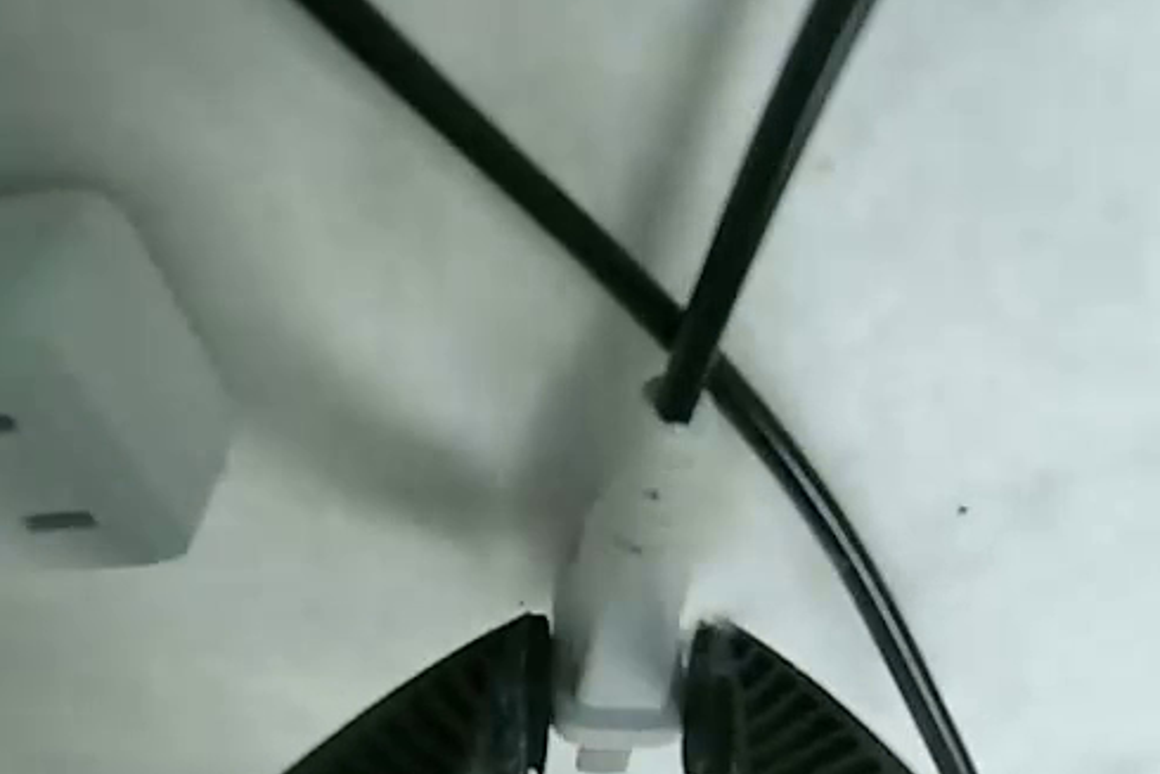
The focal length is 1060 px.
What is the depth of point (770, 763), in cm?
10.7
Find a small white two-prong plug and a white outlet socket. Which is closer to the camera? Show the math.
Small white two-prong plug: at (623, 600), depth ≈ 11.5 cm
White outlet socket: at (13, 382), depth ≈ 8.1 cm
Comparison: 8.1 < 11.5
Closer: white outlet socket
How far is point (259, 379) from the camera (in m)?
0.106
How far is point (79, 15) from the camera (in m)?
0.080
